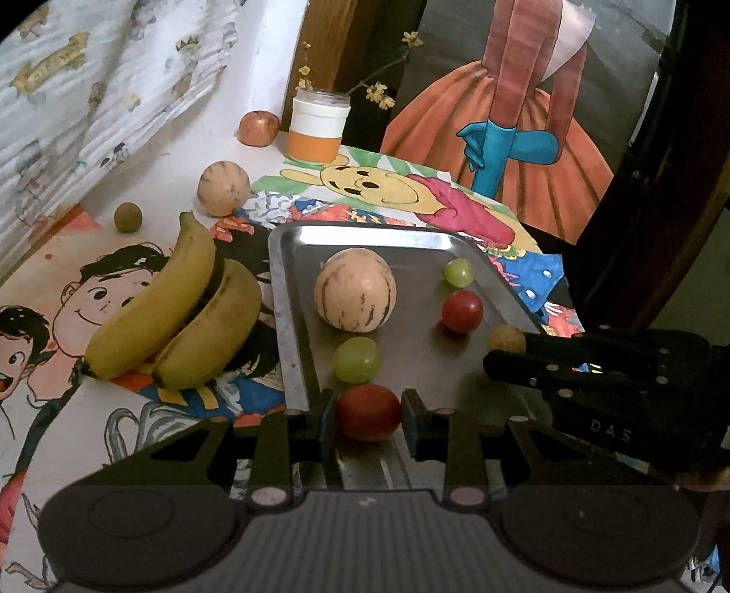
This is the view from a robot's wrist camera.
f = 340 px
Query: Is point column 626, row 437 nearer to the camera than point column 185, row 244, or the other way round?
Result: point column 626, row 437
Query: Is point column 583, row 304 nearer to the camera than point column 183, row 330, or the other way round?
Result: point column 183, row 330
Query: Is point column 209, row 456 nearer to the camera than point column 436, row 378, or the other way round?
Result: point column 209, row 456
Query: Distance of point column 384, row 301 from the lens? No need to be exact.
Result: 20 centimeters
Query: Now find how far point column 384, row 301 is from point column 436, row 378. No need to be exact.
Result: 6 centimeters
